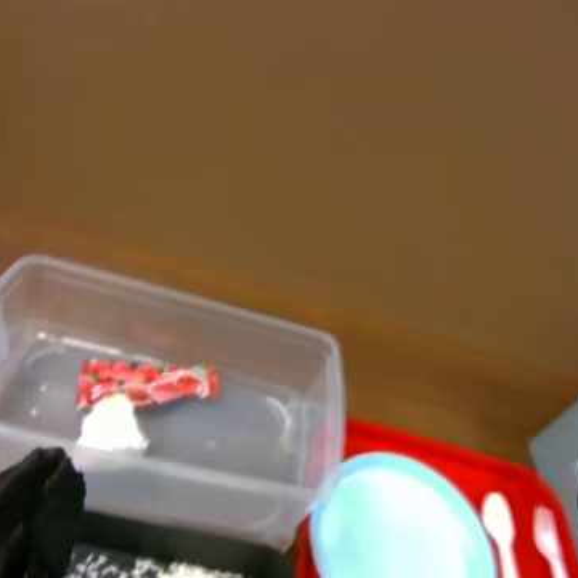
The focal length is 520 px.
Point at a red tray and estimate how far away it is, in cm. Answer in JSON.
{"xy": [482, 474], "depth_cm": 59.5}
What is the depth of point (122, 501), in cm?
40.4
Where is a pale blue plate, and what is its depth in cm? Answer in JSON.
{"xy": [397, 529], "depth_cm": 50.5}
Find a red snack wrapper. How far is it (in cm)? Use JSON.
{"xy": [154, 384], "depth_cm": 52.4}
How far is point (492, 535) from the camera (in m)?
0.531
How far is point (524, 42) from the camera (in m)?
0.528
